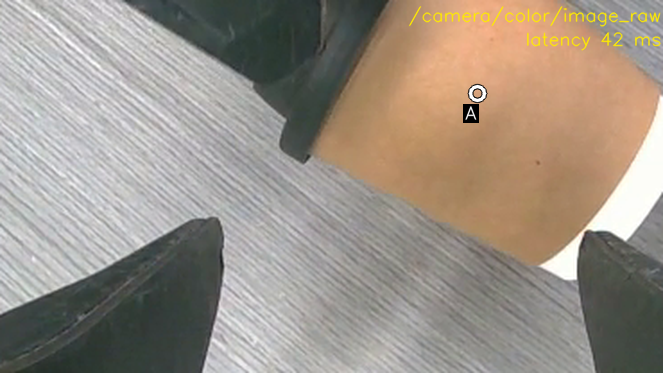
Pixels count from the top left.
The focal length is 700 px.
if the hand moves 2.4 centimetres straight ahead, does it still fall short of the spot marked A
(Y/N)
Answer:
Y
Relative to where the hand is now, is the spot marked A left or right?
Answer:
right
